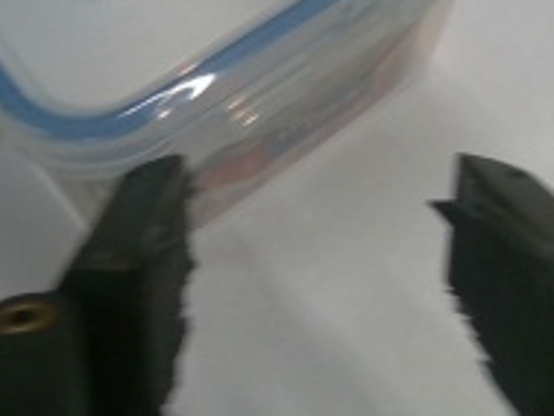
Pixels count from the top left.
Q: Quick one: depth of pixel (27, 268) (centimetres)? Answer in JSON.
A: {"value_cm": 16.4}
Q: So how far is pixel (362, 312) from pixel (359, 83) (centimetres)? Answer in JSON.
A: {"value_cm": 6.3}
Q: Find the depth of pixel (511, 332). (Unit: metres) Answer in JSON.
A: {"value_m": 0.083}
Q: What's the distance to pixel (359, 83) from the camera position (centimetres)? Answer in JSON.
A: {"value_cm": 17.6}
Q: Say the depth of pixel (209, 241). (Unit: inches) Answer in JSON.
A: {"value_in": 6.6}
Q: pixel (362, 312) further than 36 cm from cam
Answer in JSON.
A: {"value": false}
